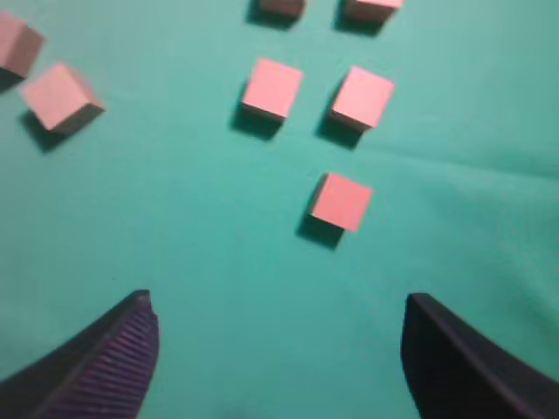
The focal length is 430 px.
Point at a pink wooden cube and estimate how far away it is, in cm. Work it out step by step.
Position in the image: (271, 93)
Endpoints: (262, 114), (281, 64)
Apparent size = √((281 - 262)² + (114 - 64)²) = 53 px
Actual size ≈ 3.3 cm
Depth = focal length · actual size / apparent size = 430 · 3.3 / 53 = 26.8 cm
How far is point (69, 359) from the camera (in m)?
0.082
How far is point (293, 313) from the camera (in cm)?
30.4
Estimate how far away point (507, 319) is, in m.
0.320
